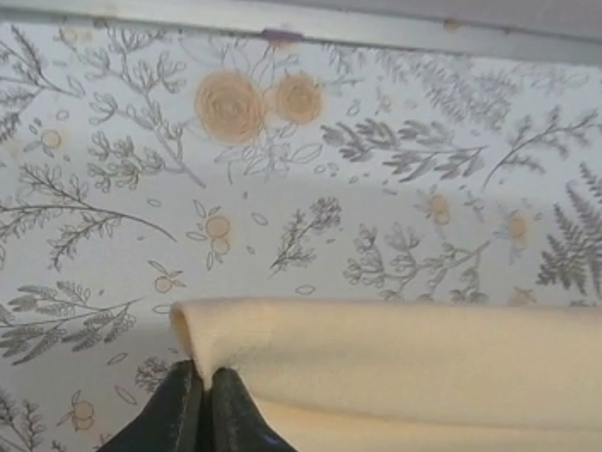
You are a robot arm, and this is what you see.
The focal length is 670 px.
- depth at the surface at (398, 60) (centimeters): 41.7
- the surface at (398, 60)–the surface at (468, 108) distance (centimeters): 5.4
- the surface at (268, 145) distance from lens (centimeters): 37.1
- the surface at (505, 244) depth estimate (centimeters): 42.9
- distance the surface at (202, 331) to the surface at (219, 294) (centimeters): 20.8
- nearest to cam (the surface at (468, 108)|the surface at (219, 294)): surface at (219, 294)
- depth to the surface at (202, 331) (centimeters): 13.8
